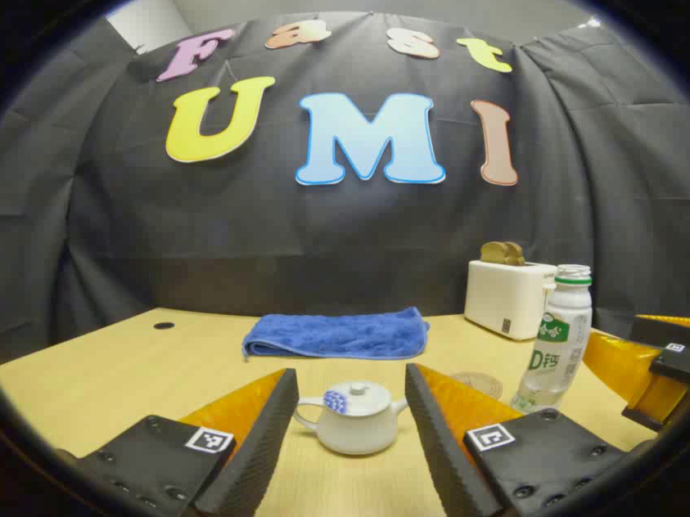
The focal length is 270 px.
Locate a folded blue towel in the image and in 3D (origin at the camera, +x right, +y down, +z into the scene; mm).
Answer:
(335,334), at (-18, 167, 485)

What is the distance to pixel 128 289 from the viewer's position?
2.076ft

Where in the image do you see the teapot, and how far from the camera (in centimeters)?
(354, 425), 18.1 centimeters

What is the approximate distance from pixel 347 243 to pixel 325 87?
569mm

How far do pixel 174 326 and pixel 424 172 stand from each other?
31.35 inches

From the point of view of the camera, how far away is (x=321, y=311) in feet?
2.192

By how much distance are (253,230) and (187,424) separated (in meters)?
0.631

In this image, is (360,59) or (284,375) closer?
(284,375)

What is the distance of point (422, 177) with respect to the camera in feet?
2.050

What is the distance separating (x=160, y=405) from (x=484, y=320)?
2.125 feet

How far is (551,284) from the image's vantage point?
40.4cm

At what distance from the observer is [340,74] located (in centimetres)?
64.2

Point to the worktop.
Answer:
(133, 375)

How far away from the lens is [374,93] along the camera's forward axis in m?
0.636

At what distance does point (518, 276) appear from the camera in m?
0.423

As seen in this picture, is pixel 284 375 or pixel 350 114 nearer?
pixel 284 375

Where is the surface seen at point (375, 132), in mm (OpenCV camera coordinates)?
(83, -390, 631)

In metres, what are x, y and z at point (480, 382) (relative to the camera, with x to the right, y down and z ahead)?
(0.193, 0.201, 0.293)

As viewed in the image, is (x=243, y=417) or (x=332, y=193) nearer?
(x=243, y=417)

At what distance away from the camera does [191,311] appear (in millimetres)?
676
